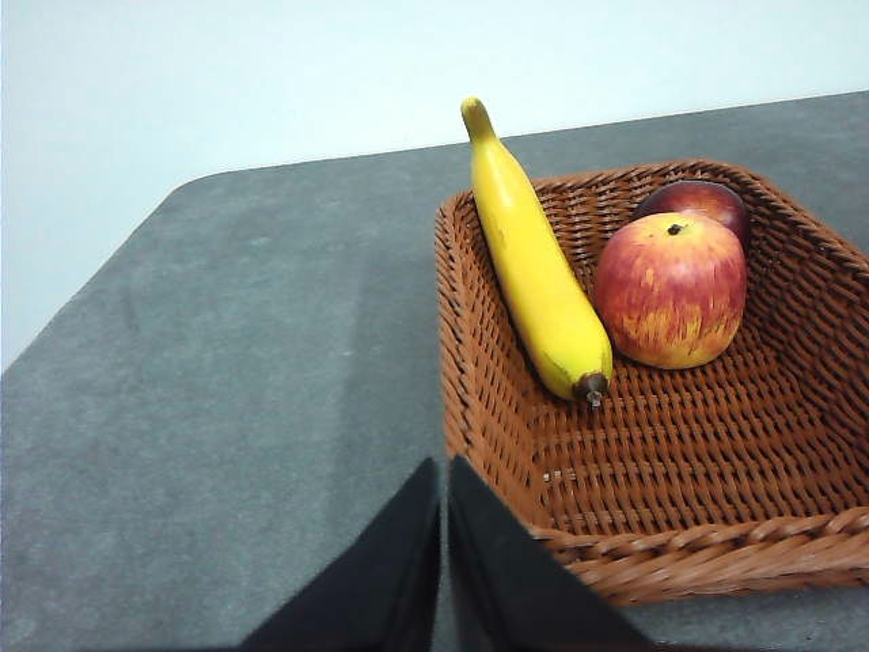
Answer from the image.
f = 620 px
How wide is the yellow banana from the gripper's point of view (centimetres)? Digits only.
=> 3.8
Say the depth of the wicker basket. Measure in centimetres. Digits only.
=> 26.4
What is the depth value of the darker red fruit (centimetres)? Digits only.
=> 32.8
